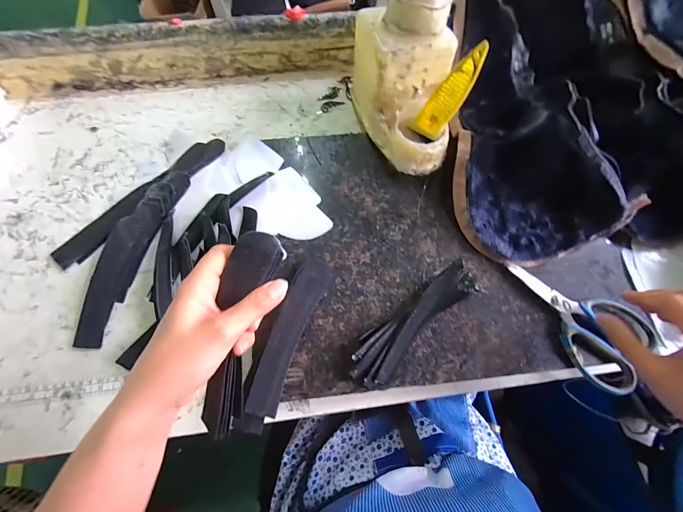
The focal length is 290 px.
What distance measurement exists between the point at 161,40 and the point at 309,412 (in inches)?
21.86

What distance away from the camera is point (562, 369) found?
1.137 ft

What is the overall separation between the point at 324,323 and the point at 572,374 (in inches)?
11.80

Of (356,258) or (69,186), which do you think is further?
(69,186)

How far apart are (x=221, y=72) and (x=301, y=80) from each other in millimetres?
135

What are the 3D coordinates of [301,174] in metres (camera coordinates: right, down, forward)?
(-0.057, -0.115, 0.415)

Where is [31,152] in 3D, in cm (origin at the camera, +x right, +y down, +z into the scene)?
(-46.3, -15.5, 43.8)

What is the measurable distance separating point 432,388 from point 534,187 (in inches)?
11.26

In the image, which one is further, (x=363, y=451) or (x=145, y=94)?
(x=145, y=94)

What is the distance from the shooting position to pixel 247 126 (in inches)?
18.42

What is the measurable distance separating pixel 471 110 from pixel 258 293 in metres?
0.390

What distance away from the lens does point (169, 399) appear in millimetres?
196

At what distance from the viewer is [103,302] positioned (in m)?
0.371

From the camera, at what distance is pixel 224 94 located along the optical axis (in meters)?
0.484

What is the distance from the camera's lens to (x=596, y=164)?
12.64 inches

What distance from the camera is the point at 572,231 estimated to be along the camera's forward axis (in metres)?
0.362

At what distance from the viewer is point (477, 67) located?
0.307 m

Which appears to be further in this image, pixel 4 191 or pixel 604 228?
pixel 4 191

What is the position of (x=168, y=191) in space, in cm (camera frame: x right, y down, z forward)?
(-24.0, -8.9, 40.7)

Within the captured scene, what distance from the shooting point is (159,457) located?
0.223m

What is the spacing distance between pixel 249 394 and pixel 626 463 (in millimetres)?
737
